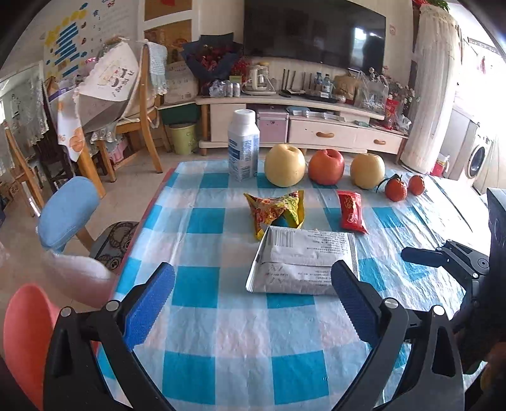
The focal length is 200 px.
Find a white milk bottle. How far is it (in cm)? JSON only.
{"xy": [243, 145], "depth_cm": 33.0}
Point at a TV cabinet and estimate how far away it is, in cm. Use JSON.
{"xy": [316, 126], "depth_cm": 127.0}
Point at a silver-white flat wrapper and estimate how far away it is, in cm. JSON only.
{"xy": [304, 262], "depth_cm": 21.9}
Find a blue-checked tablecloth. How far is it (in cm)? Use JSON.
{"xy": [221, 332], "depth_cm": 17.4}
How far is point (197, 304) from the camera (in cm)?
19.6
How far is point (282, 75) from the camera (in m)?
1.273
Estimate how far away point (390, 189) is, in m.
0.348
